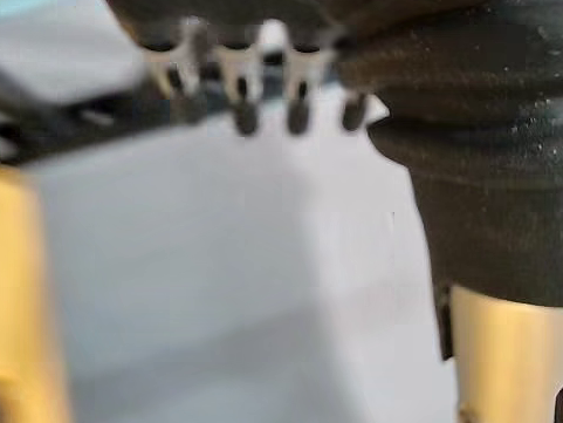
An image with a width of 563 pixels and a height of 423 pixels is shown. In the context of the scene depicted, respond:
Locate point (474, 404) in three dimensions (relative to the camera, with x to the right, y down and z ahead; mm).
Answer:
(52, 52, 101)

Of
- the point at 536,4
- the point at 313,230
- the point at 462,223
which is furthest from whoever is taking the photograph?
the point at 313,230

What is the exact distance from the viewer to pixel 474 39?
5.6cm

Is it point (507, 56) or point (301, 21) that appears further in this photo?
point (301, 21)

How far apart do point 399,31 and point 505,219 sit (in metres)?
0.041

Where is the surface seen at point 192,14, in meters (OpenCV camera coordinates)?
(-0.025, -0.055, 0.096)

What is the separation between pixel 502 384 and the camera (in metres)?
0.090

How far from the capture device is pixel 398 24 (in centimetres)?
6.4

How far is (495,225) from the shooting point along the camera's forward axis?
7.4 cm

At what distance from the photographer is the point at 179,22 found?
0.098m

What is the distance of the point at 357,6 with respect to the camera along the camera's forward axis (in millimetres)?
67

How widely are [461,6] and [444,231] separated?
0.046m

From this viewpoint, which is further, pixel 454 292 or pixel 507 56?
pixel 454 292

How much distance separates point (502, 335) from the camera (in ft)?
0.277

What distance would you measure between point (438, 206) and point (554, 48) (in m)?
0.033

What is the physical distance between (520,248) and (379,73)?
4.4cm

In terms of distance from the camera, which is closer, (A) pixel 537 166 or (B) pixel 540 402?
(A) pixel 537 166

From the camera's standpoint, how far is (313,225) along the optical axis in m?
0.586

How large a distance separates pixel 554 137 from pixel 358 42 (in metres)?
0.038

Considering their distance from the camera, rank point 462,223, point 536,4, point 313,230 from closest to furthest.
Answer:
point 536,4, point 462,223, point 313,230

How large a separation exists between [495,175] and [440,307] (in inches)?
2.18

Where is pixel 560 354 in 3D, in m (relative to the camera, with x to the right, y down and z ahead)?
(0.058, 0.030, 0.078)

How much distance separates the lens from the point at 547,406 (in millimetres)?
86
